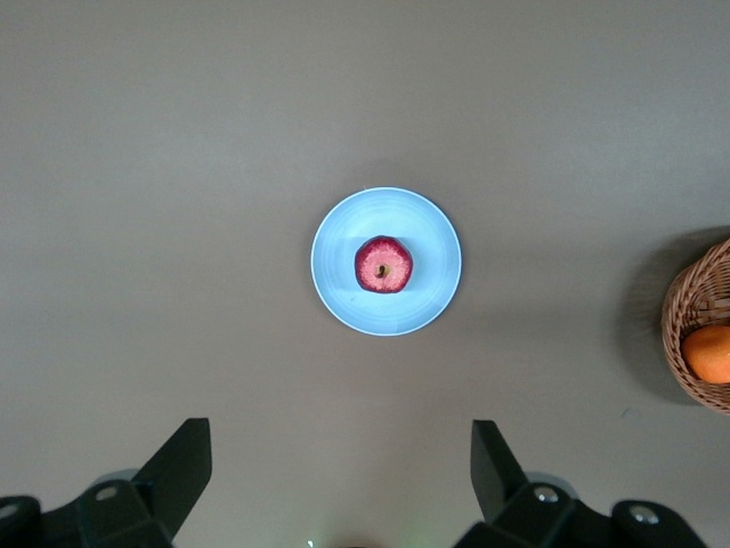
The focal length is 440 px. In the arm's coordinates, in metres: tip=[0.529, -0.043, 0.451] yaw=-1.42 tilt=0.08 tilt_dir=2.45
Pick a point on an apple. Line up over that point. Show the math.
Apple: at (383, 262)
Going straight down, the gripper lands at: (379, 285)
Error right in the picture ≈ 0.005 m
Error up in the picture ≈ 0.029 m
Picture right, in the arm's axes = (cos(yaw), sin(yaw)) = (cos(-1.42), sin(-1.42)) = (0.150, -0.989)
Picture up, in the arm's axes = (-sin(yaw), cos(yaw)) = (0.989, 0.150)
Move = error right * picture right + error up * picture up = 0.005 * (0.150, -0.989) + 0.029 * (0.989, 0.150) = (0.029, -0.001) m
Goal = tip + move = (0.529, -0.043) + (0.029, -0.001) = (0.558, -0.044) m
Length of the move = sqrt(0.029^2 + (-0.001)^2) = 0.029 m
Lined up to begin with (within 0.02 m)? 0.029 >= 0.02, so no
